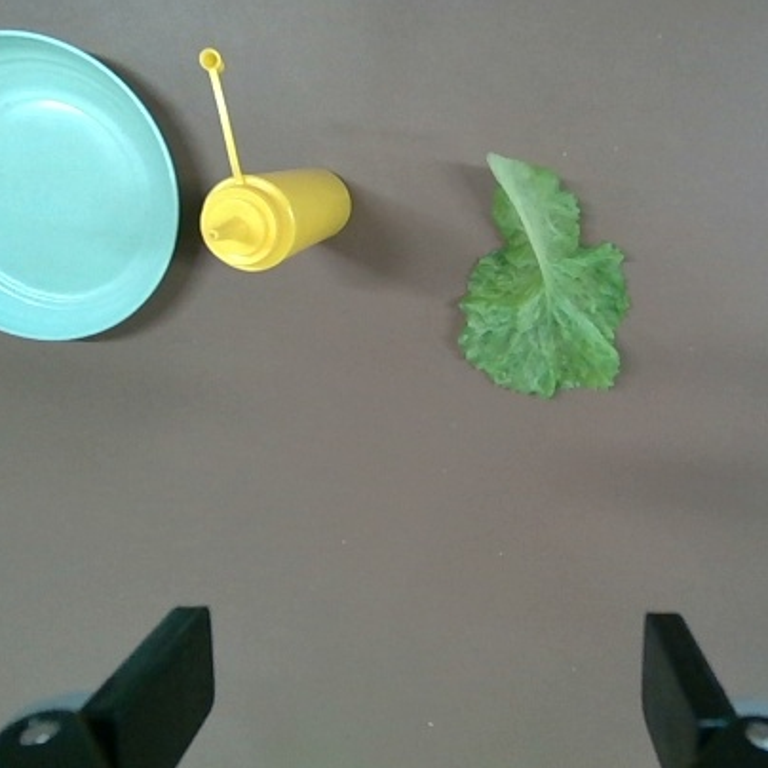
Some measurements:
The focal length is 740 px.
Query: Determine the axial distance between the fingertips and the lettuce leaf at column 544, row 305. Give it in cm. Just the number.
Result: 33.5
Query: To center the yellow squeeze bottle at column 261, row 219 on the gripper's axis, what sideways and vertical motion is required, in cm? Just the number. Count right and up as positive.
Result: [-9.4, 10.5]
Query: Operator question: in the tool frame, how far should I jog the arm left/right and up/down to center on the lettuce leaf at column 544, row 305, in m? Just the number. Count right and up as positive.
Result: [0.054, 0.058]
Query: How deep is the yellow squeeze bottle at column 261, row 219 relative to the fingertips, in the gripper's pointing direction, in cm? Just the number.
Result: 20.3
